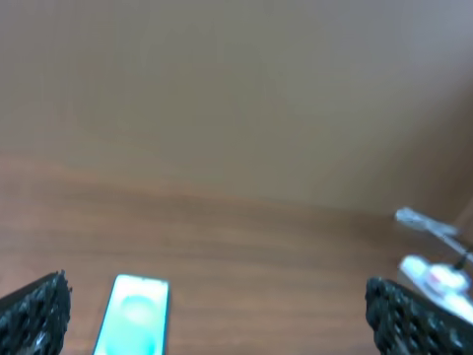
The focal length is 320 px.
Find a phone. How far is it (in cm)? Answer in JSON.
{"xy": [132, 333], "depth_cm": 34.3}
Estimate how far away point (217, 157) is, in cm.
67.9
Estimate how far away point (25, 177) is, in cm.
54.9
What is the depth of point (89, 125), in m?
0.581
